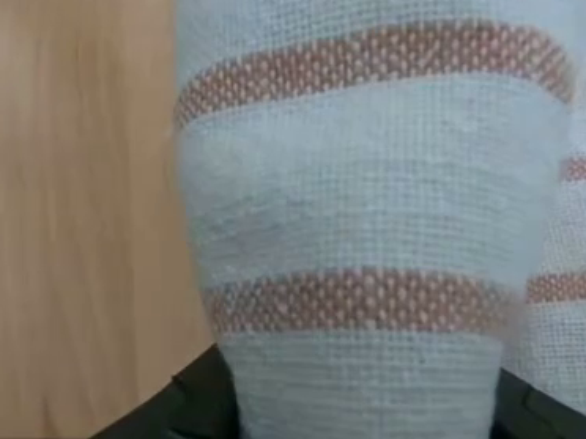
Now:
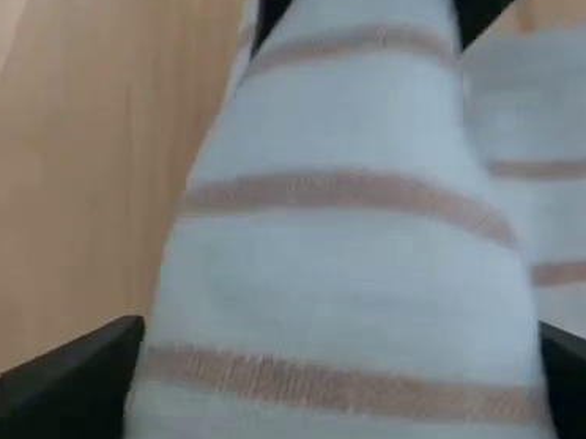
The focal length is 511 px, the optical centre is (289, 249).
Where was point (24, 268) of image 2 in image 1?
out of view
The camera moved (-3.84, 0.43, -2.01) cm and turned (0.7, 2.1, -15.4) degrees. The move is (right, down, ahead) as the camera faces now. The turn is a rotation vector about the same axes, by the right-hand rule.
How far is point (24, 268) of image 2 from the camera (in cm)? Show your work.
In image 1: out of view, so can't triangulate
Estimated depth: about 14.4 cm
